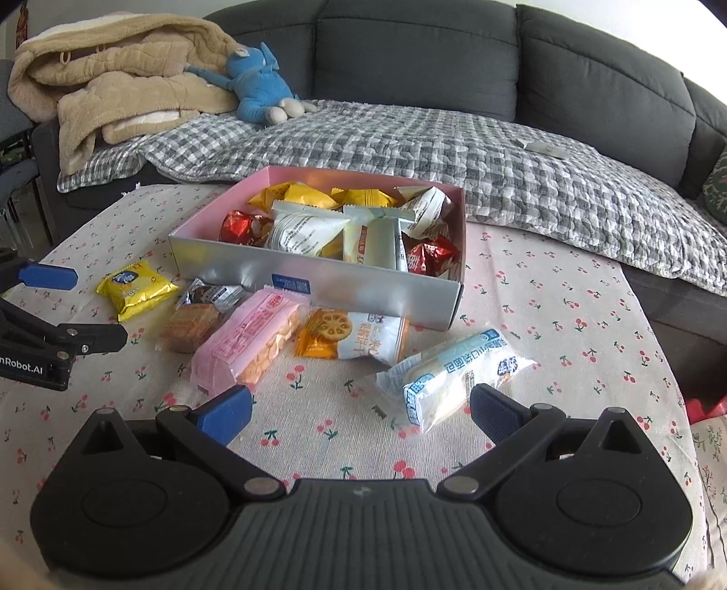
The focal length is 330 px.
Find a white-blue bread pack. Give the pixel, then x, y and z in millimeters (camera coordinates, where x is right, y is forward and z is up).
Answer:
[450,379], at (52, 188, -41)

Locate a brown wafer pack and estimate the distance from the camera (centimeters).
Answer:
(189, 320), 21.9 centimeters

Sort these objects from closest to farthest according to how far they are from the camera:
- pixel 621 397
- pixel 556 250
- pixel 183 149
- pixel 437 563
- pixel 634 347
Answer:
pixel 437 563, pixel 621 397, pixel 634 347, pixel 556 250, pixel 183 149

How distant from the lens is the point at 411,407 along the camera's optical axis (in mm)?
173

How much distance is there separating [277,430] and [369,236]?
164 millimetres

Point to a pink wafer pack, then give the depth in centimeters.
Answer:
(248, 345), 19.3 centimeters

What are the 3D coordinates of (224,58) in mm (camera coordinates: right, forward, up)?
(-401, 738, 741)

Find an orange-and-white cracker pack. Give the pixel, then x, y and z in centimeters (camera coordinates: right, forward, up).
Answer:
(352, 336), at (-0.5, 22.0, -1.8)

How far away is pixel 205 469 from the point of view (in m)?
0.063

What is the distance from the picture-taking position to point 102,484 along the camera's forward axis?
45mm

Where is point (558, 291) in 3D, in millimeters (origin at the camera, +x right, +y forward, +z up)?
(194, 290, 17)

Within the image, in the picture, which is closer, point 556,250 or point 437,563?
point 437,563

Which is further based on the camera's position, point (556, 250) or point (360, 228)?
point (556, 250)

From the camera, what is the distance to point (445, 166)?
1.277 ft

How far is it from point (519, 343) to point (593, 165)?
44.5 cm

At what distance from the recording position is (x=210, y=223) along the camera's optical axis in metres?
0.314

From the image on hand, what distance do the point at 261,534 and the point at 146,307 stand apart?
26.6 cm

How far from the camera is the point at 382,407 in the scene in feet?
0.639

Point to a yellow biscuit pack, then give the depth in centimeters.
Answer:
[136,288], 24.4 centimeters

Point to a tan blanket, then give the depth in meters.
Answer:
[114, 82], 0.513 meters

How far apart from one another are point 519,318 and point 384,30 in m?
0.858

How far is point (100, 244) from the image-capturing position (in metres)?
0.347

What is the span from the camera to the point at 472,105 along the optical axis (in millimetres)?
705
